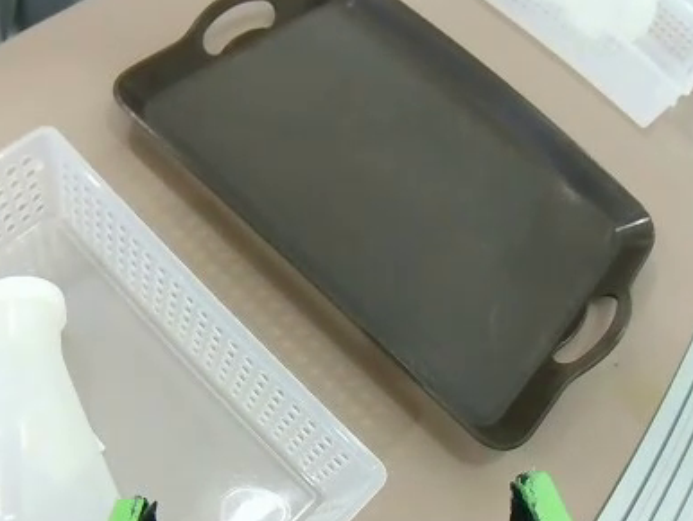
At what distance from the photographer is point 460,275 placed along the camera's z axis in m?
0.48

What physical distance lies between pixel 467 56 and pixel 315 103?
155 mm

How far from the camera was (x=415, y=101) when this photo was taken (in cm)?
55.4

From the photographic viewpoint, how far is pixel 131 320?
394 mm

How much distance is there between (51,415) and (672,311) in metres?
0.50

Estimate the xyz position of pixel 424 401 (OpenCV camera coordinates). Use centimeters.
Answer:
(5.3, 9.3, 42.5)

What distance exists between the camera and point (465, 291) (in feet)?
1.55

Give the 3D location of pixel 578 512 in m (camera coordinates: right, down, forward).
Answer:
(0.167, 0.174, 0.416)

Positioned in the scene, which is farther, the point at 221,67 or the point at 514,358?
the point at 221,67

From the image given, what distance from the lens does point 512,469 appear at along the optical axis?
41.9 cm

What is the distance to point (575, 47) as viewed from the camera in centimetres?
64.0

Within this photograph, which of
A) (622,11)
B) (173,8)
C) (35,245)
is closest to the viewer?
(35,245)

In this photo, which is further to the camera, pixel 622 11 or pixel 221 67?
pixel 622 11

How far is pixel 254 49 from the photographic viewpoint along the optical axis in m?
0.54

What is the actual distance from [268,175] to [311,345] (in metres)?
0.14

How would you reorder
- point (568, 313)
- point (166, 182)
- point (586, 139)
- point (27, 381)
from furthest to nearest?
point (586, 139), point (568, 313), point (166, 182), point (27, 381)

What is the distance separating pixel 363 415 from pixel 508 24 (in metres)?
0.47

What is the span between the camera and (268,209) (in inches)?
18.14

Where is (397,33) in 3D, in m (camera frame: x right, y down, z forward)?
(0.050, -0.215, 0.589)

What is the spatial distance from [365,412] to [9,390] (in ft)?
0.72

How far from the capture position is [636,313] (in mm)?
517

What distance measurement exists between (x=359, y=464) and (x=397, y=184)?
9.87 inches

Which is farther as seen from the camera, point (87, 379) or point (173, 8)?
point (173, 8)
